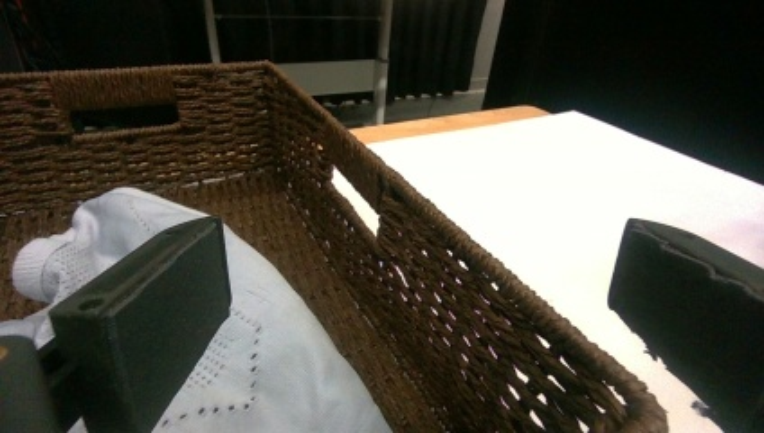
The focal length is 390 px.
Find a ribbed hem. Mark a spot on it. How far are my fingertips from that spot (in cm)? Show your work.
Where the fingertips would meet: at (415, 243), depth ≈ 11.4 cm
Ribbed hem: at (33, 257), depth ≈ 20.0 cm
Ahead = object depth - fingertip depth = 20.0 - 11.4 = 8.6 cm
Right of the fingertips ≈ -18.9 cm
Down from the fingertips ≈ 1.3 cm
Distance = √(ahead² + right² + down²) = √(8.6² + (-18.9)² + 1.3²) = 20.8 cm
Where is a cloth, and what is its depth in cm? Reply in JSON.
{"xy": [271, 383], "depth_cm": 17.9}
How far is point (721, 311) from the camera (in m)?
0.064
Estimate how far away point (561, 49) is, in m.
1.422
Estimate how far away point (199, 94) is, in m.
0.349
